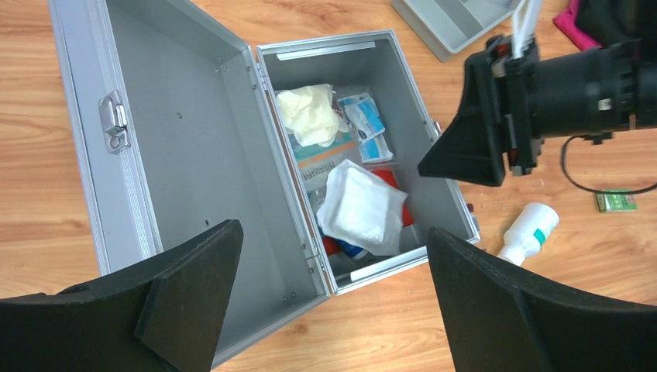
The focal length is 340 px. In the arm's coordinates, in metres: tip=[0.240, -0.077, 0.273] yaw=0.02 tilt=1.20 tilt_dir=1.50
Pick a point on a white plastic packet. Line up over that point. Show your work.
White plastic packet: at (359, 213)
Where the gripper would land: (297, 263)
Offset right in the image ≈ 0.071 m
Offset up in the image ≈ 0.062 m
Image right, in the arm's axes = (cos(yaw), sin(yaw)) = (cos(0.02), sin(0.02)) = (1.000, 0.020)
Image up, in the arm's axes = (-sin(yaw), cos(yaw)) = (-0.020, 1.000)
Move = offset right × image right + offset up × image up = 0.071 × (1.000, 0.020) + 0.062 × (-0.020, 1.000) = (0.070, 0.063) m
New position = tip + move = (0.240, -0.077) + (0.070, 0.063) = (0.310, -0.014) m
Length of the move = √(0.070² + 0.063²) = 0.094 m
Lined up before the move (within 0.02 m)? 0.094 ≥ 0.02, so no
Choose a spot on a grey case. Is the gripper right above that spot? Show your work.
Grey case: at (185, 158)
Where the gripper would land: (297, 263)
Offset right in the image ≈ -0.091 m
Offset up in the image ≈ 0.068 m
Image right, in the arm's axes = (cos(yaw), sin(yaw)) = (cos(0.02), sin(0.02)) = (1.000, 0.020)
Image up, in the arm's axes = (-sin(yaw), cos(yaw)) = (-0.020, 1.000)
Move = offset right × image right + offset up × image up = -0.091 × (1.000, 0.020) + 0.068 × (-0.020, 1.000) = (-0.092, 0.066) m
New position = tip + move = (0.240, -0.077) + (-0.092, 0.066) = (0.148, -0.011) m
Length of the move = √((-0.092)² + 0.066²) = 0.113 m
Lined up (within 0.02 m)? 0.113 ≥ 0.02, so no
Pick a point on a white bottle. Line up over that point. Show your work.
White bottle: at (537, 221)
Where the gripper would land: (297, 263)
Offset right in the image ≈ 0.326 m
Offset up in the image ≈ 0.074 m
Image right, in the arm's axes = (cos(yaw), sin(yaw)) = (cos(0.02), sin(0.02)) = (1.000, 0.020)
Image up, in the arm's axes = (-sin(yaw), cos(yaw)) = (-0.020, 1.000)
Move = offset right × image right + offset up × image up = 0.326 × (1.000, 0.020) + 0.074 × (-0.020, 1.000) = (0.325, 0.081) m
New position = tip + move = (0.240, -0.077) + (0.325, 0.081) = (0.565, 0.004) m
Length of the move = √(0.325² + 0.081²) = 0.335 m
Lined up before the move (within 0.02 m)? 0.335 ≥ 0.02, so no
